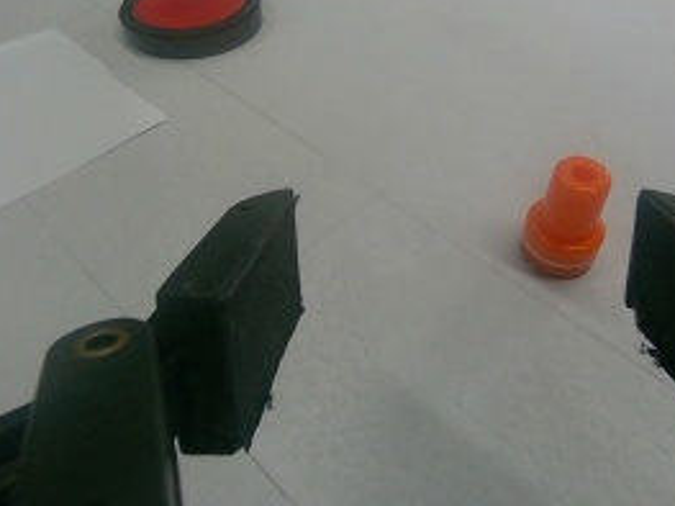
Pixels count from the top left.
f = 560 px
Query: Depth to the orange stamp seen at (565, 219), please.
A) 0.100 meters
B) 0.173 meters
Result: B)
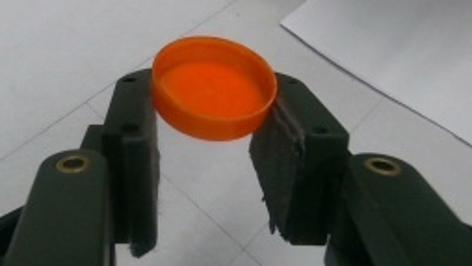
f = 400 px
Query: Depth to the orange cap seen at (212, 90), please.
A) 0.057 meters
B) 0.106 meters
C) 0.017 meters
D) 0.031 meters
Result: B)
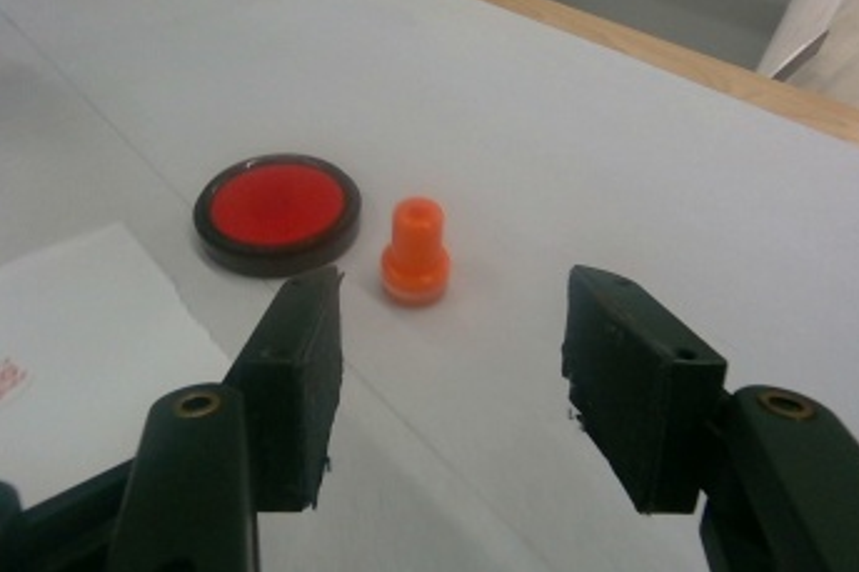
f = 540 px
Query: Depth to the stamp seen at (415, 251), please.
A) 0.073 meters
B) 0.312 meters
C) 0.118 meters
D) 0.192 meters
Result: D)
